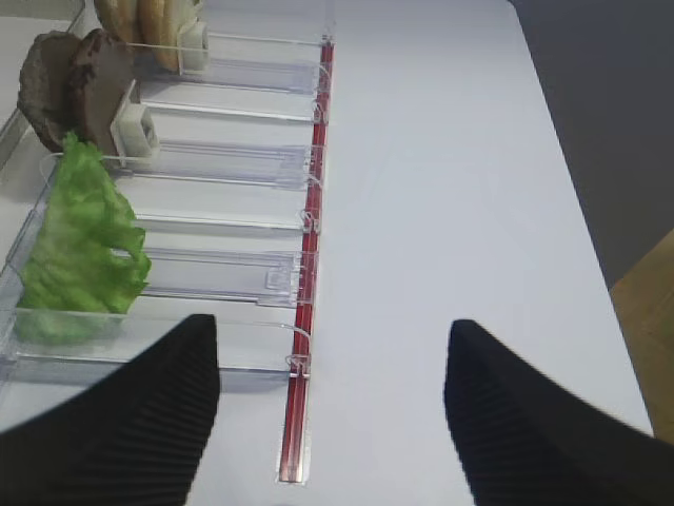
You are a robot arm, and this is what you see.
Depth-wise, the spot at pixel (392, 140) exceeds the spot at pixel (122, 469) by 0.36 m.
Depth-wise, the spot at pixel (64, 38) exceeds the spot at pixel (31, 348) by 0.05 m.
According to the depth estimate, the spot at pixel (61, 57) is 0.33 m from the camera.
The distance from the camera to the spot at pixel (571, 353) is 0.32 m.
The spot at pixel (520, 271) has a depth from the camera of 0.35 m.
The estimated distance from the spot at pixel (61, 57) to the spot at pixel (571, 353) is 0.37 m.
